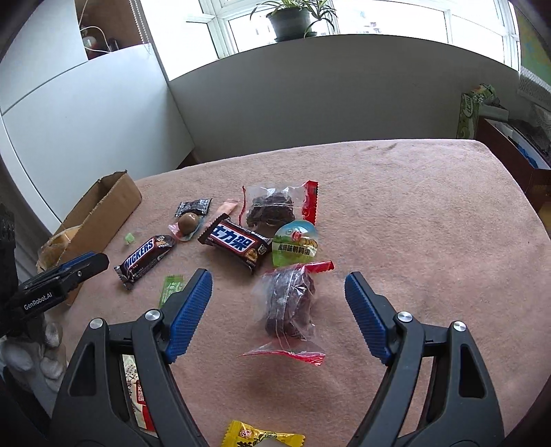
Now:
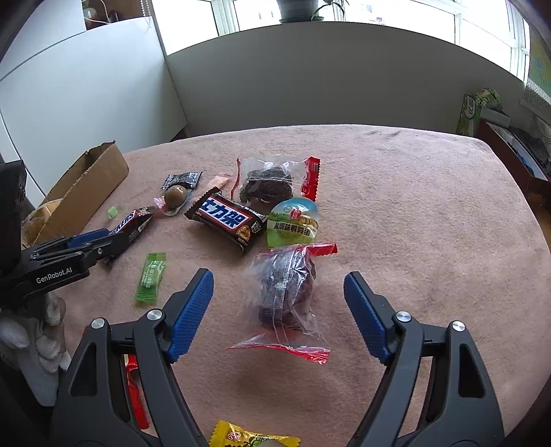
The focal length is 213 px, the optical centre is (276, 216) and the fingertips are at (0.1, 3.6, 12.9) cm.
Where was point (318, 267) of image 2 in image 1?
[317, 282]
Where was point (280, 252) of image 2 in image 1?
[282, 271]
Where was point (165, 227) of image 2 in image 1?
[181, 251]
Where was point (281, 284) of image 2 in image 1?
[282, 299]
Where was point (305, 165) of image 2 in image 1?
[304, 189]
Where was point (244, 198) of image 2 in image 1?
[251, 223]
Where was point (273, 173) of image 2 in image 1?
[275, 199]
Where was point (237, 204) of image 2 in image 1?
[244, 229]
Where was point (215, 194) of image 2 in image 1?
[224, 221]
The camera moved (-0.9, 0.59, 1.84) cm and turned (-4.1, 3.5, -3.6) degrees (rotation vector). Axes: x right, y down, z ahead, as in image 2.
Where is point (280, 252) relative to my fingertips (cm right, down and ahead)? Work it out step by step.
In image 1: (282, 271)
Lens distortion: small
Corrected for the turn = (282, 271) rotated by (4.1, -3.5, 3.6) degrees = (266, 255)
Disparity in x = 266 - 280 = -14 px
Pixels from centre = 266 - 276 = -10 px
Depth = (focal length * move right - pixels from centre * move ahead) / disparity = (213 * (-0.9) - (-10) * 1.84) / (-14) = (-191.7 - (-18.4)) / (-14) = -173.3 / (-14) = 12.4 cm
Right of the camera = (x - centre x) * depth / focal length = (280 - 276) * 12.4 / 213 = 0.2 cm
Down from the camera = (y - centre y) * depth / focal length = (252 - 216) * 12.4 / 213 = 2.1 cm
From the fingertips = (right, down, depth) - fingertips = (0.2, 2.1, 12.4) - (0.1, 3.6, 12.9) = (0.1, -1.5, -0.5) cm
Between the fingers? maybe
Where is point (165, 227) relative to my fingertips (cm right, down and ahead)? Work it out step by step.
In image 1: (181, 251)
Lens distortion: too large to triangulate
Depth ≈ 19.7 cm
Right of the camera ≈ -11.5 cm
Down from the camera ≈ 1.1 cm
From the fingertips = (right, down, depth) - fingertips = (-11.5, 1.1, 19.7) - (0.1, 3.6, 12.9) = (-11.6, -2.5, 6.8) cm
Between the fingers? no
